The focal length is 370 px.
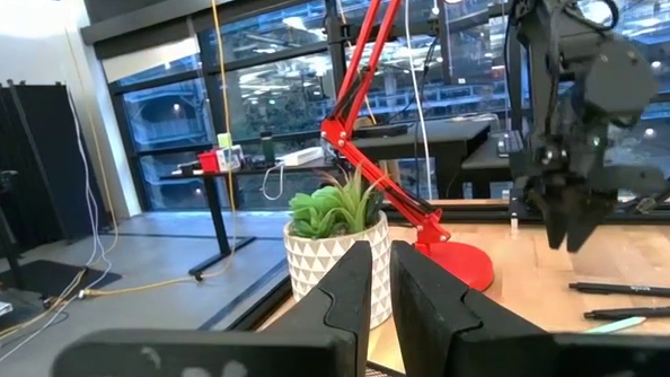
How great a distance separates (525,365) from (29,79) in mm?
4712

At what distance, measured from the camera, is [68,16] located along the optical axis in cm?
383.3

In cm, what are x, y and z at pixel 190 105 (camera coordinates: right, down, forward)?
(-154.9, -88.7, 396.1)

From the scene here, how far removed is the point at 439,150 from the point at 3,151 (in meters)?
4.049

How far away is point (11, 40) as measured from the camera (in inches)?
137.17

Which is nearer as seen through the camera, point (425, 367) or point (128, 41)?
point (425, 367)

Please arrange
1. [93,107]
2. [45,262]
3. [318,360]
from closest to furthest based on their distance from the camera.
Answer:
[318,360], [45,262], [93,107]

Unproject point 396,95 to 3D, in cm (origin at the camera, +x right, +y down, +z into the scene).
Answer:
(55.1, -83.2, 326.7)

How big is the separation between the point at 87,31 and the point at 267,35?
1913mm

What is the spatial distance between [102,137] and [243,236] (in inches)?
80.91

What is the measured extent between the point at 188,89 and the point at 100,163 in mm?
1259

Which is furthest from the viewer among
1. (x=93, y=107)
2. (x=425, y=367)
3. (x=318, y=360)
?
(x=93, y=107)

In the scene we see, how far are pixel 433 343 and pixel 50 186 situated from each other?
4441 millimetres

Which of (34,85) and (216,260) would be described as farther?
(34,85)

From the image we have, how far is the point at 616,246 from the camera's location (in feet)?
1.844

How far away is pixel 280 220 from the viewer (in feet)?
11.913

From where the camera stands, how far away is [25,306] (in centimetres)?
251.6

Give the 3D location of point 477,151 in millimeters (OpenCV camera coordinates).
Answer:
(457, -117, 1157)

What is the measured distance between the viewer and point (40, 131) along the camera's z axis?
351.8 cm

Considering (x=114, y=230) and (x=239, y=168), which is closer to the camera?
(x=239, y=168)

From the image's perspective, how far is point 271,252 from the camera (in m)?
2.946

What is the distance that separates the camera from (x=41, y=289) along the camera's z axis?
2778 millimetres

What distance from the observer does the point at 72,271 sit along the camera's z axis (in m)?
3.079
